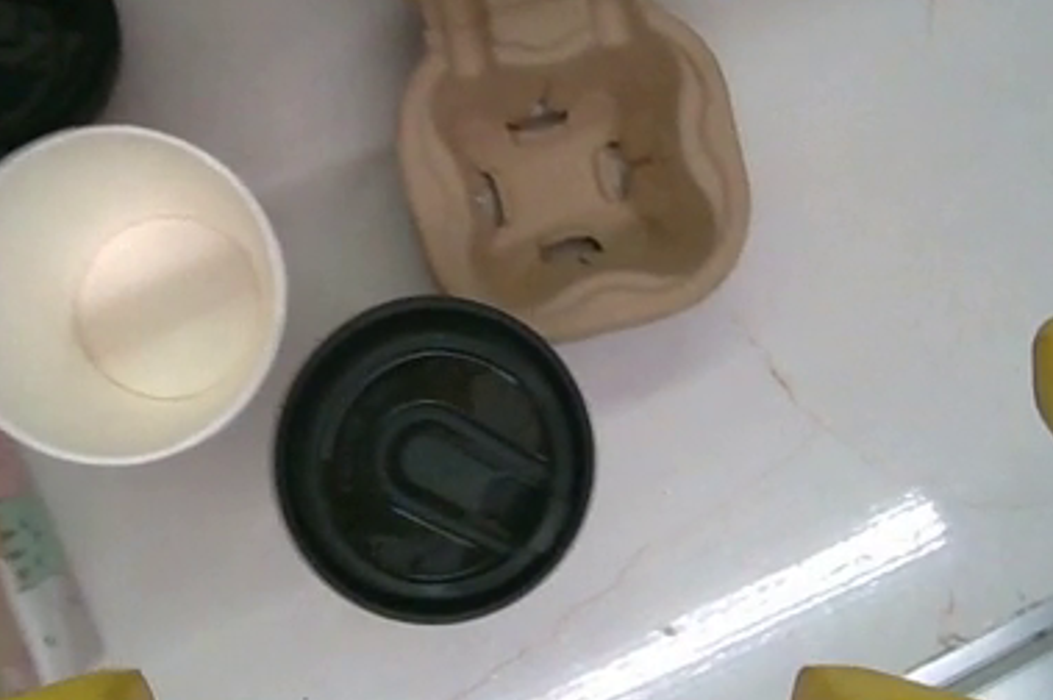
If the takeout coffee @ (432,454) and the open brown cup @ (112,293) swapped places, would the takeout coffee @ (432,454) end up farther right in the picture?
Answer: No.
Starting at the takeout coffee @ (432,454) in the picture, which horizontal direction leads away from the open brown cup @ (112,293), right or left?
Answer: Right.
Pushing a blind up over this picture from the bottom, which disappears first: the takeout coffee @ (432,454) or the pulp cup carrier @ (537,18)?
Answer: The takeout coffee.
